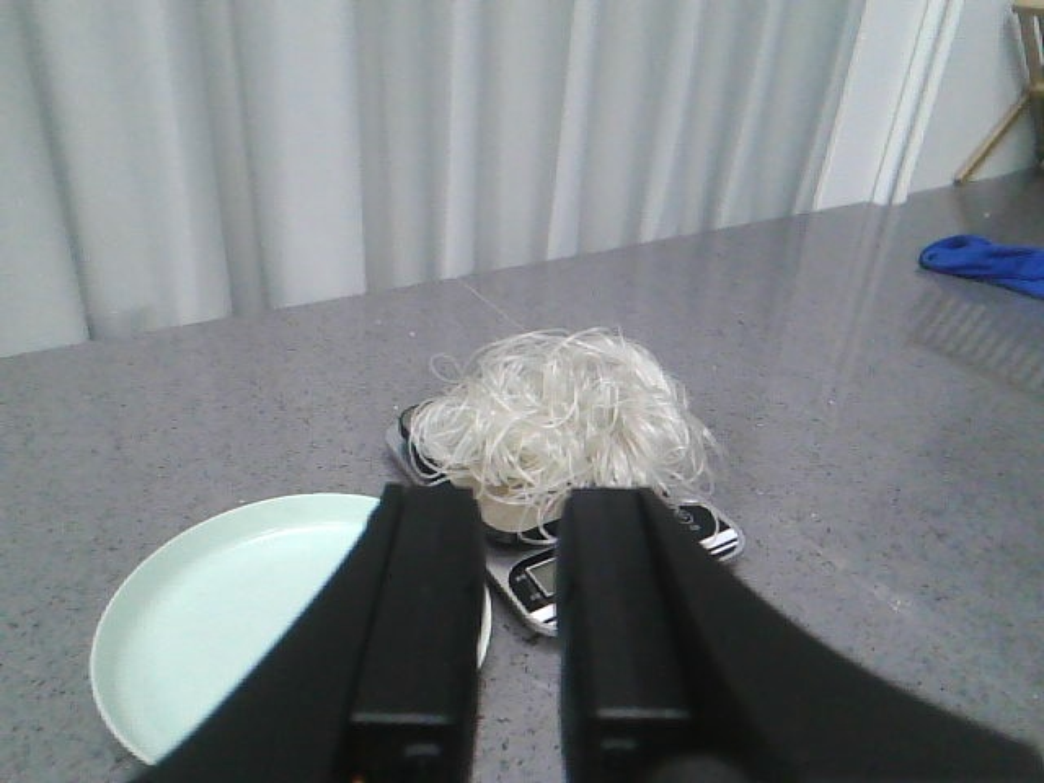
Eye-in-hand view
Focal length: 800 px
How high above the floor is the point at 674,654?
10.1 in
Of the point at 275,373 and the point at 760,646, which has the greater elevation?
the point at 760,646
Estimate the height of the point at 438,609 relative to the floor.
10.1 in
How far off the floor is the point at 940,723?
10.5 in
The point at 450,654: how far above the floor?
10.1 in
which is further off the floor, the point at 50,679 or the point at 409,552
the point at 409,552
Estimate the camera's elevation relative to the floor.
12.6 in
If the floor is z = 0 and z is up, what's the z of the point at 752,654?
10.4 in
